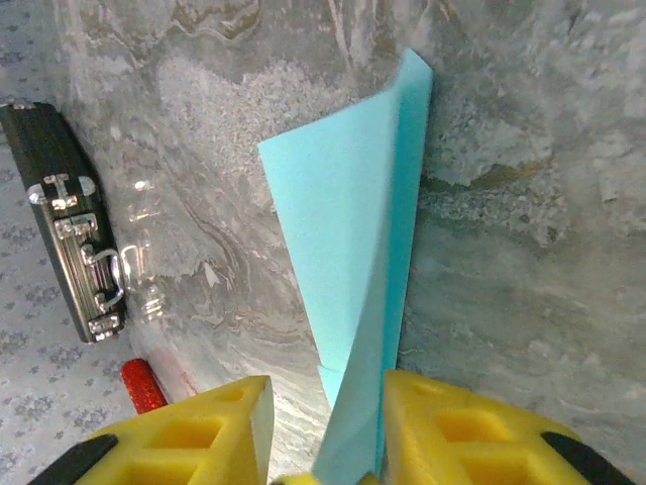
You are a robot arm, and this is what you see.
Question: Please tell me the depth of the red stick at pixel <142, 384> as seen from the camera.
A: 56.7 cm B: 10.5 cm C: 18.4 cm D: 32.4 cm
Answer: A

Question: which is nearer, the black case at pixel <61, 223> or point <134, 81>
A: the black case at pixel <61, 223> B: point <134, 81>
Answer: B

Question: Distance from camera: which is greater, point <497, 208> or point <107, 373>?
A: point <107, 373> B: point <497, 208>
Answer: A

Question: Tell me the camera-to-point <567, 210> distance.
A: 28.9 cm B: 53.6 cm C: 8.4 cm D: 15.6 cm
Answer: C

